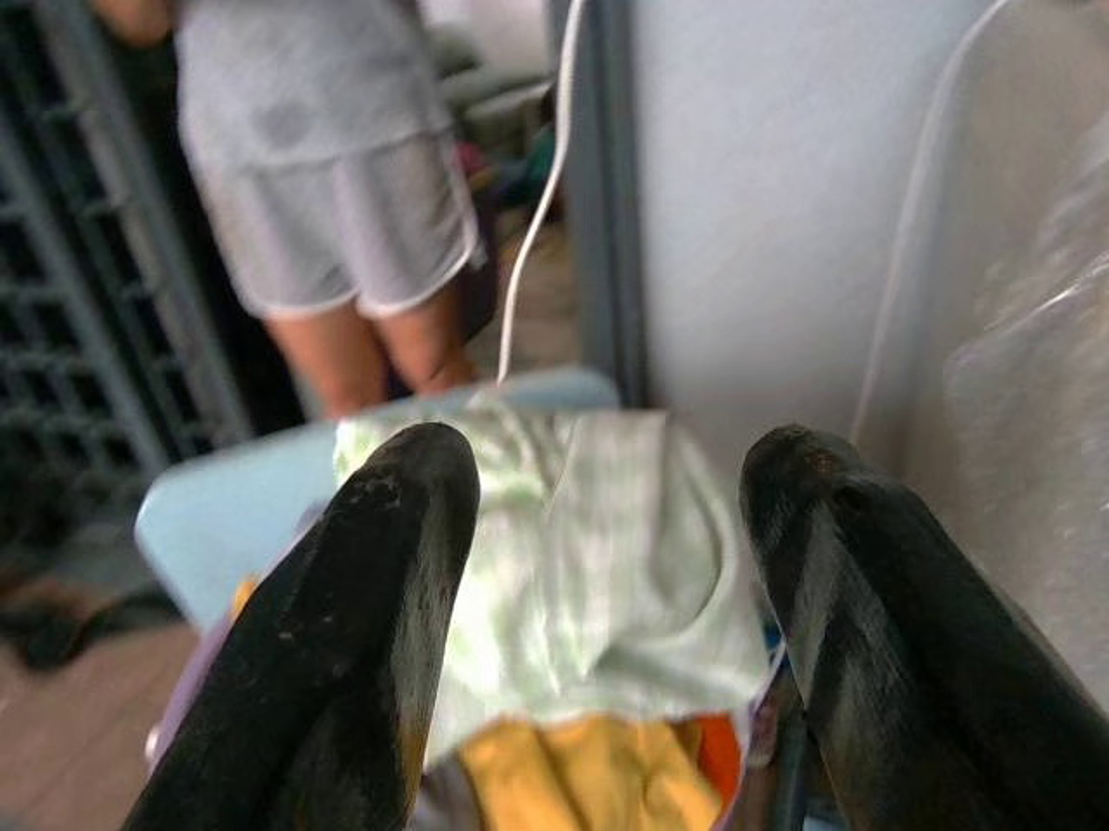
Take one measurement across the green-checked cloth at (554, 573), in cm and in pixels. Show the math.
Actual size ≈ 14.8 cm
Edge pixels: (525, 412), (580, 714)
Size in the image = √((580 - 525)² + (714 - 412)²) = 307 px
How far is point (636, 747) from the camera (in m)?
0.324
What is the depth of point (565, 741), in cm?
31.4
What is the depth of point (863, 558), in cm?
6.9
